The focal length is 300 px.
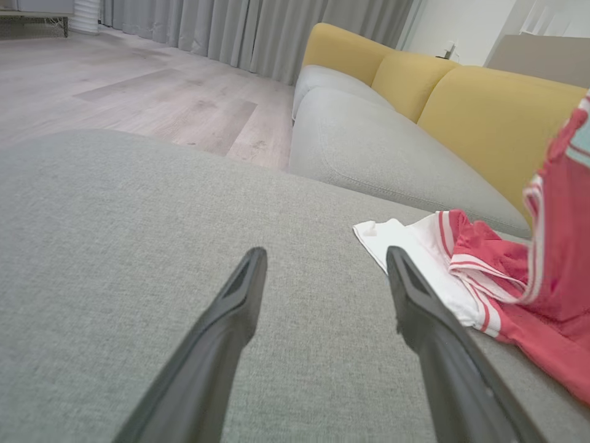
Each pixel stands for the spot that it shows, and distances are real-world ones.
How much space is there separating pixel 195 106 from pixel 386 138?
133.6 cm

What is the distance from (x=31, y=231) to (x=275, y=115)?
80.49 inches

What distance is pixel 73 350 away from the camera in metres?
0.151

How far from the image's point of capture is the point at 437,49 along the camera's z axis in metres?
2.183

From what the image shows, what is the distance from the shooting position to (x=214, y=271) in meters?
0.214

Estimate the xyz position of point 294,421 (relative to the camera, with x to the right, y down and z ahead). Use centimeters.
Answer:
(0.0, 10.0, 14.5)

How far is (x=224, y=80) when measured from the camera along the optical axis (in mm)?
2576

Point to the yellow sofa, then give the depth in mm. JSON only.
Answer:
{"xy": [485, 111], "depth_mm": 1022}

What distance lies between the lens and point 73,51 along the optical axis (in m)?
2.017

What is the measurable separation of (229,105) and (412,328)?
6.929 feet

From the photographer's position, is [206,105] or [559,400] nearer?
[559,400]

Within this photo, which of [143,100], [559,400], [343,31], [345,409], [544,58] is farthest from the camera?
[343,31]

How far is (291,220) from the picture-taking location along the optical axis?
295mm

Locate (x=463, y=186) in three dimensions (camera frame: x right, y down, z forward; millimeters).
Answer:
(393, -82, 668)

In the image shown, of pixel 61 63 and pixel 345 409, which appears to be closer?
pixel 345 409

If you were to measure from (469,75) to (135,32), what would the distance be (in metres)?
3.304

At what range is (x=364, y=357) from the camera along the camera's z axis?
181 millimetres

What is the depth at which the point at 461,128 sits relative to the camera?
3.742 feet
